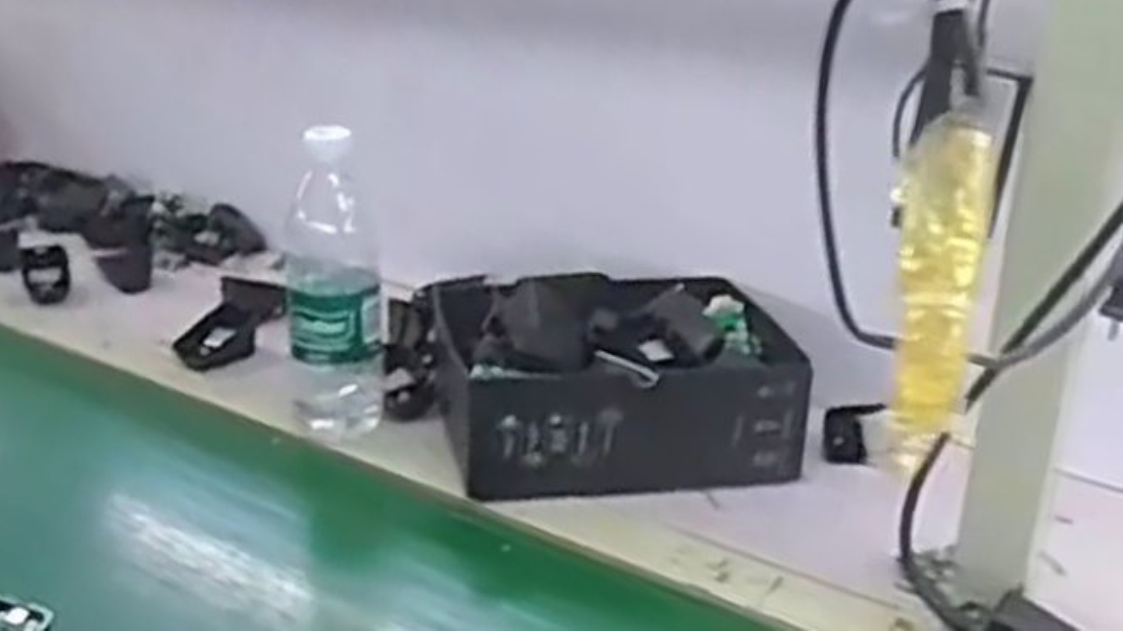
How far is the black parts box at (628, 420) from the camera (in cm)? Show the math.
Opposite edges: (438, 394), (814, 371)
True size ≈ 27.6 cm
Size in the image = √((814 − 438)² + (394 − 371)²) = 377 px
Focal length ≈ 1260 px
Distance = focal length × true size ÷ size in the image = 1260 × 27.6 ÷ 377 = 92.2 cm
